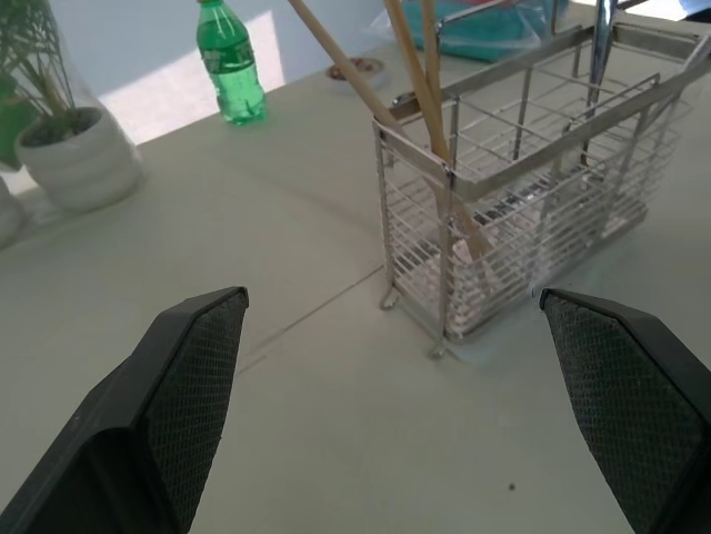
Question: Report the depth difference of point <386, 220> with respect to point <681, 364>. Tell me briefly.
Answer: Subtracting the depth of point <681, 364> from that of point <386, 220> gives 20.6 cm.

Question: Report the depth difference of point <390, 254> with respect to point <496, 224>. Tell me briefly.
Answer: Subtracting the depth of point <496, 224> from that of point <390, 254> gives 6.1 cm.

Question: Report the depth difference of point <99, 147> with respect to point <499, 298>. Tell me briefly.
Answer: Subtracting the depth of point <499, 298> from that of point <99, 147> gives 16.4 cm.

